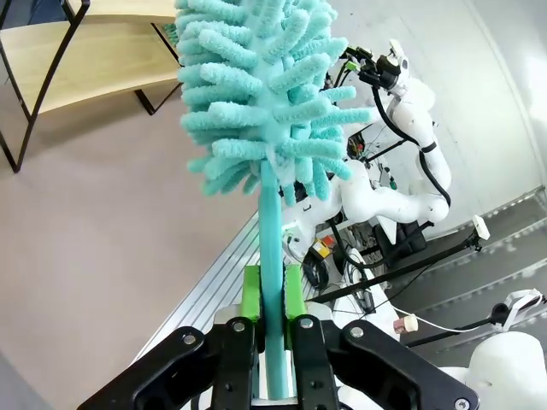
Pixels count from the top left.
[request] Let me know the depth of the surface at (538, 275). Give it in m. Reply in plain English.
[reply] From the viewpoint of this photo, the surface at (538, 275) is 2.287 m away.
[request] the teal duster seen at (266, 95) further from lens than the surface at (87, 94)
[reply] no
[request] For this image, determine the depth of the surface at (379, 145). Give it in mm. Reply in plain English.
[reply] From where the picture was taken, the surface at (379, 145) is about 3206 mm away.
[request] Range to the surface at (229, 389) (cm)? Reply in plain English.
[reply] Seen from the camera, the surface at (229, 389) lies at a depth of 8.1 cm.
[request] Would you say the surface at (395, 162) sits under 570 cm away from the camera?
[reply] yes
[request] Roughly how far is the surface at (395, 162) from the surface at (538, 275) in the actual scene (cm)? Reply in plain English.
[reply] As the crow flies, the surface at (395, 162) to the surface at (538, 275) is 215.1 cm.
